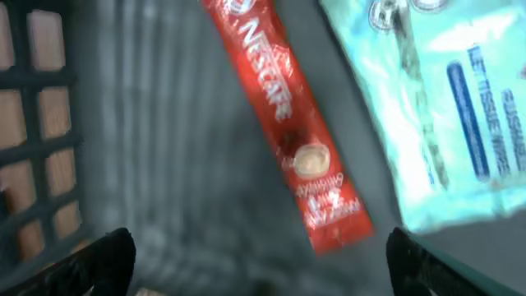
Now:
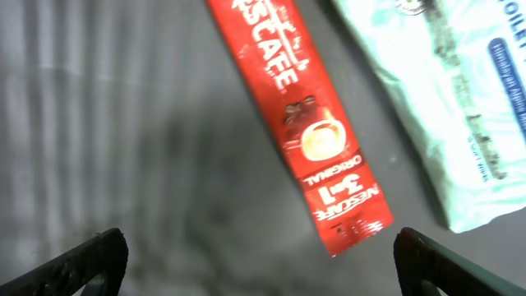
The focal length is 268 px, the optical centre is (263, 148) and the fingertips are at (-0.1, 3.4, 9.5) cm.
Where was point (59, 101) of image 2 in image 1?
[134, 109]
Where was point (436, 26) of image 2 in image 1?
[403, 44]
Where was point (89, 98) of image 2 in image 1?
[154, 106]
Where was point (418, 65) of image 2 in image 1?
[388, 75]
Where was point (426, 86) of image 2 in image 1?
[394, 94]
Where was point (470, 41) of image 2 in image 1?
[432, 61]
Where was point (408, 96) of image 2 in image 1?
[379, 102]
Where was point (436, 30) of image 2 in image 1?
[403, 47]
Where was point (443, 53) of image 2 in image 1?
[408, 68]
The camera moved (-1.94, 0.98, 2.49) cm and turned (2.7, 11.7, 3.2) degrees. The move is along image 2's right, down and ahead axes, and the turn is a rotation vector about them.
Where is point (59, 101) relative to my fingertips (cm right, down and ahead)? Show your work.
Same point in image 1: (134, 109)
Lens distortion: small
Without the rotation = (134, 109) rotated by (-2.7, -11.7, -3.2) degrees = (57, 127)
Shift in y = 127 - 101 = 26 px
Pixels from centre = 127 - 148 = -21 px
Depth = (focal length * move down - pixels from centre * move ahead) / shift = (268 * 0.98 - (-21) * 2.49) / 26 = (262.64 - (-52.29)) / 26 = 314.93 / 26 = 12.1 cm
Right of the camera: about -9.4 cm
Down from the camera: about -2.1 cm
From the fingertips = (right, down, depth) - fingertips = (-9.4, -2.1, 12.1) - (-0.1, 3.4, 9.5) = (-9.3, -5.5, 2.6) cm
Would closing now pinch that exact spot? no
